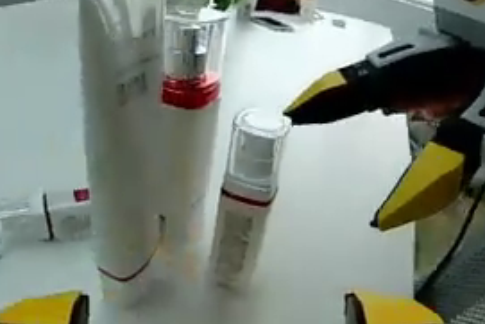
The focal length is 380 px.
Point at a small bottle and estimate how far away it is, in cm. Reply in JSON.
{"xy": [256, 131], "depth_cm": 18.7}
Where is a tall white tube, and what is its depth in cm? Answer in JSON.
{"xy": [122, 9], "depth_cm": 14.1}
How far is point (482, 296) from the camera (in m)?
0.203
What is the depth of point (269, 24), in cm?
115.5
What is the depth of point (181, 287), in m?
0.237
